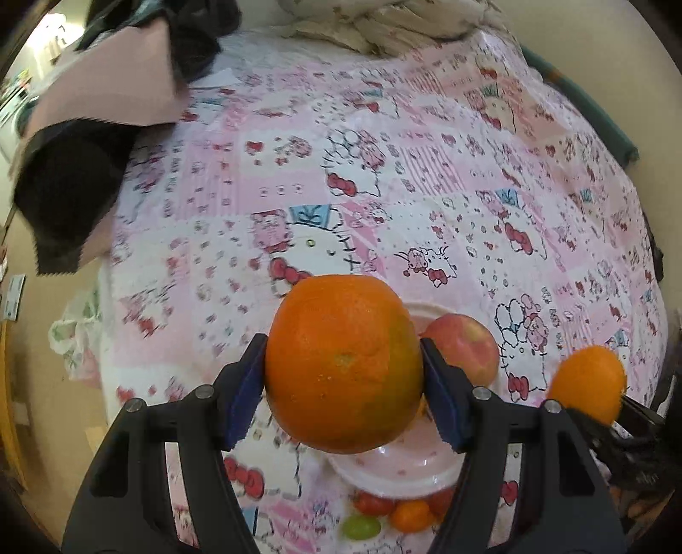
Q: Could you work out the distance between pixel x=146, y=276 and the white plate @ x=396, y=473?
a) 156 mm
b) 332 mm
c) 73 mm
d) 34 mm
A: b
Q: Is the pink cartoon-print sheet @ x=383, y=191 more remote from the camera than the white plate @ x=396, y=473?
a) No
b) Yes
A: b
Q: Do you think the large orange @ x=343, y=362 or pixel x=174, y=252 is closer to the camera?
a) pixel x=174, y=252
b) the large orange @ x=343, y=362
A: b
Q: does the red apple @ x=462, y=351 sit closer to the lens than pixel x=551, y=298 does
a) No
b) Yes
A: b
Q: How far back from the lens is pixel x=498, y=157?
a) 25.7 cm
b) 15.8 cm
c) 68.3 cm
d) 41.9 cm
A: d
